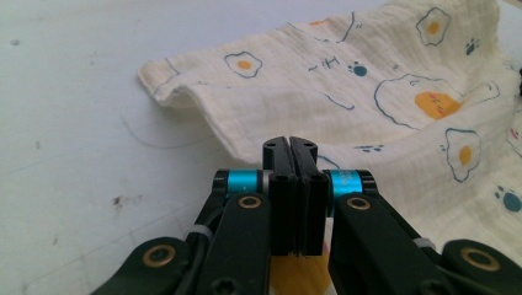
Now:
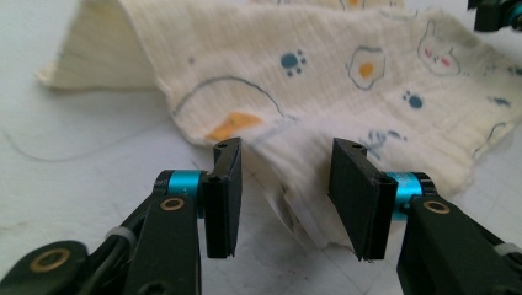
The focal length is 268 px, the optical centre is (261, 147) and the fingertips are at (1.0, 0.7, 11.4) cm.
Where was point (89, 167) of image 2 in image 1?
[188, 156]
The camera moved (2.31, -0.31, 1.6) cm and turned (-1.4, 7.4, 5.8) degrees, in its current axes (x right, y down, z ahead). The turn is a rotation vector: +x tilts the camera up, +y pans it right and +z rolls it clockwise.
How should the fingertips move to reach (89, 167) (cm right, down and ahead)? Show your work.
Match in image 1: (188, 156)
Lens distortion: small
Without the rotation = (188, 156) rotated by (1.4, -7.4, -5.8) degrees = (150, 159)
Shift in x = 150 − 89 = 61 px
Pixels from centre = 150 − 261 = -111 px
Depth = (focal length × move right − pixels from centre × move ahead) ÷ shift = (268 × 2.31 − (-111) × 1.6) ÷ 61 = (619.08 − (-177.6)) ÷ 61 = 796.68 ÷ 61 = 13.1 cm
Right of the camera = (x − centre x) × depth ÷ focal length = (89 − 261) × 13.1 ÷ 268 = -8.4 cm
Down from the camera = (y − centre y) × depth ÷ focal length = (167 − 147) × 13.1 ÷ 268 = 1.0 cm
From the fingertips = (right, down, depth) − fingertips = (-8.4, 1.0, 13.1) − (1.0, 0.7, 11.4) = (-9.4, 0.3, 1.7) cm
Between the fingers? no
